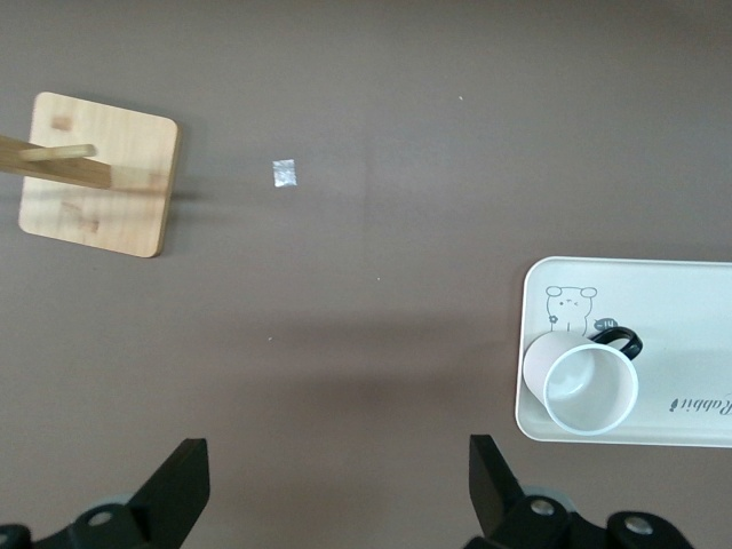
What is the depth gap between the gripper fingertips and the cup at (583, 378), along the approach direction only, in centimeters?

35.3

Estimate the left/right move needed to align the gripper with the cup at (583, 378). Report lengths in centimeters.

right by 26.4

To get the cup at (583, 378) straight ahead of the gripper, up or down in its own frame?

down

